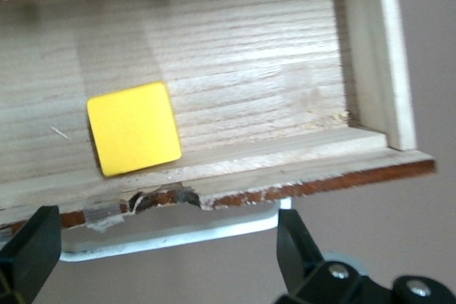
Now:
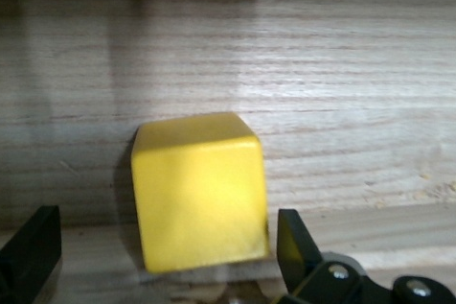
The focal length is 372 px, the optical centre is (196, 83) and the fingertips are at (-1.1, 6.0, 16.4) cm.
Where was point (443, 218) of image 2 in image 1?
[321, 135]
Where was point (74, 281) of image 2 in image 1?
[62, 192]
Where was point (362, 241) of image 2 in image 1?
[256, 153]
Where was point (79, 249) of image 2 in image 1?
[67, 178]
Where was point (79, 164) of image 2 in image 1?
[64, 128]
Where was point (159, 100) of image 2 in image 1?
[112, 78]
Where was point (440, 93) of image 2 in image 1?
[309, 50]
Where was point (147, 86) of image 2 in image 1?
[103, 70]
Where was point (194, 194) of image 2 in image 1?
[126, 121]
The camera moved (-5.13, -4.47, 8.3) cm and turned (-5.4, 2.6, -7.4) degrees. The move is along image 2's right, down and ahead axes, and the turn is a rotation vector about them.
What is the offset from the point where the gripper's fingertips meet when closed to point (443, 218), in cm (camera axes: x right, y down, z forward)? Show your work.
In image 1: (321, 135)
Lens distortion: small
Corrected for the turn = (321, 135) rotated by (5.4, -2.6, 7.4) degrees = (296, 113)
Disparity in x = 296 - 443 = -147 px
Pixels from centre = 296 - 196 = 100 px
Depth = (focal length · move right - pixels from centre · move ahead) / disparity = (372 · (-5.13) - 100 · 8.3) / (-147) = (-1908.36 - 830) / (-147) = -2738.36 / (-147) = 18.6 cm
Right of the camera ≈ 12.5 cm
Down from the camera ≈ 6.8 cm
Offset = (right, down, depth) - fingertips = (12.5, 6.8, 18.6) - (-1.1, 6.0, 16.4) = (13.6, 0.8, 2.2) cm
If I closed now, would that point be between the fingertips? no
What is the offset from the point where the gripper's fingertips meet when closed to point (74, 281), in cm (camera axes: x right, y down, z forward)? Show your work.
In image 1: (62, 192)
Lens distortion: small
Corrected for the turn = (62, 192) rotated by (5.4, -2.6, 7.4) degrees = (35, 138)
Disparity in y = 138 - 281 = -143 px
Pixels from centre = 138 - 83 = 55 px
Depth = (focal length · move down - pixels from centre · move ahead) / disparity = (372 · (-4.47) - 55 · 8.3) / (-143) = (-1662.84 - 456.5) / (-143) = -2119.34 / (-143) = 14.8 cm
Right of the camera = (x - centre x) · depth / focal length = (74 - 196) · 14.8 / 372 = -4.9 cm
Down from the camera = (y - centre y) · depth / focal length = (281 - 83) · 14.8 / 372 = 7.9 cm
Offset = (right, down, depth) - fingertips = (-4.9, 7.9, 14.8) - (-1.1, 6.0, 16.4) = (-3.8, 1.9, -1.6) cm
If I closed now, would that point be between the fingertips? maybe
